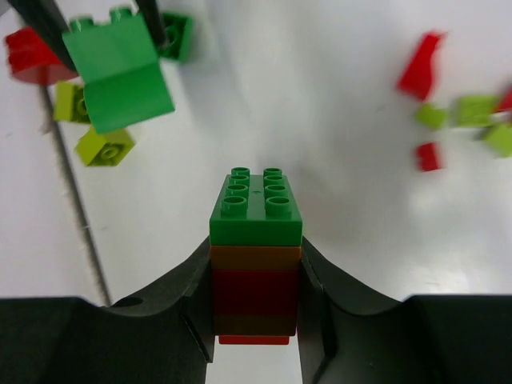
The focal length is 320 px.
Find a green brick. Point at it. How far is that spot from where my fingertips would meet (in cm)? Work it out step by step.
Where the fingertips would meet: pixel (255, 241), depth ≈ 14.9 cm
Green brick: pixel (254, 220), depth ≈ 10.5 cm
Ahead = object depth - fingertip depth = 10.5 - 14.9 = -4.4 cm
Right of the fingertips ≈ 0.0 cm
Down from the fingertips ≈ -1.3 cm
Distance = √(ahead² + right² + down²) = √((-4.4)² + 0.0² + (-1.3)²) = 4.6 cm
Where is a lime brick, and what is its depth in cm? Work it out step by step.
Location: (70, 104)
Opposite edges: (71, 121), (75, 84)
Apparent size = √((75 - 71)² + (121 - 84)²) = 37 px
True size ≈ 2.9 cm
Distance = focal length · true size / apparent size = 320 · 2.9 / 37 = 25.1 cm
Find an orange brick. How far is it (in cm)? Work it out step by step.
Location: (226, 258)
Opposite edges: (210, 257), (300, 258)
Apparent size = √((300 - 210)² + (258 - 257)²) = 90 px
True size ≈ 3.1 cm
Distance = focal length · true size / apparent size = 320 · 3.1 / 90 = 11.0 cm
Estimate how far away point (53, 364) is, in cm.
3.2
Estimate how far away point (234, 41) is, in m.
0.225
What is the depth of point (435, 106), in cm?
18.2
